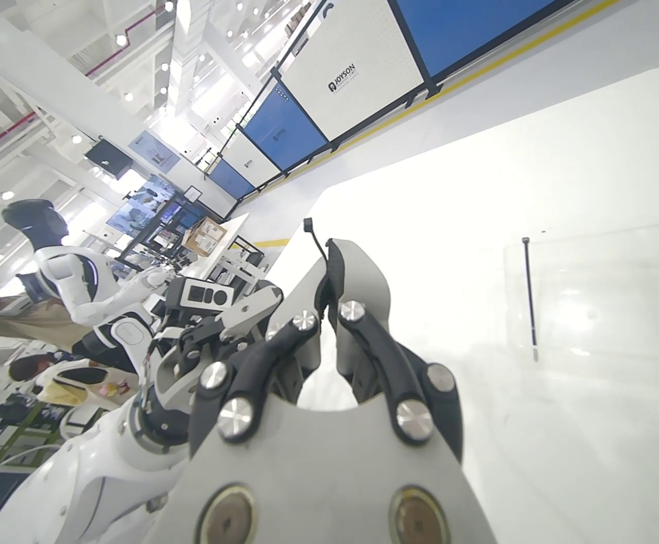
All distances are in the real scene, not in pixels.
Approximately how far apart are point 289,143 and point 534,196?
3146 millimetres

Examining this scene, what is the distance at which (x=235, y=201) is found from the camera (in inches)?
172.28

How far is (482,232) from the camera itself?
11.22 inches

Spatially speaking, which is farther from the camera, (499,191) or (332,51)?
(332,51)

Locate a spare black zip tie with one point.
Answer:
(529, 294)

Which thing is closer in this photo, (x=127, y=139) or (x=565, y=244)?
(x=565, y=244)

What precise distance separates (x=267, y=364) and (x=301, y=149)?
3248 millimetres

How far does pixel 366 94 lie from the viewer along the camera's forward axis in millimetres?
2118

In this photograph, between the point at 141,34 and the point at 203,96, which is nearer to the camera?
the point at 141,34

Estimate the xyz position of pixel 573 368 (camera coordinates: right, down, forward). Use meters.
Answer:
(0.170, 0.083, 0.170)

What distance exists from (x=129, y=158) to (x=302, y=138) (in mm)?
2627

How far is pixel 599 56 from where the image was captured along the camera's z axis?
1123mm

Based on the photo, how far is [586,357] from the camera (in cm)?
16.9

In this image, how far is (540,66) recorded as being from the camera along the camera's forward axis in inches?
52.65

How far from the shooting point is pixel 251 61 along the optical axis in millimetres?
4429

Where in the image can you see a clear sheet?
(592, 288)

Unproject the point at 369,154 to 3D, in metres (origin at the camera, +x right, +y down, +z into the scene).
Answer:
(0.244, -0.939, 2.117)

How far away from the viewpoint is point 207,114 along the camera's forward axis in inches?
180.19

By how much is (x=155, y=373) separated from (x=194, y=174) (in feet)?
14.98
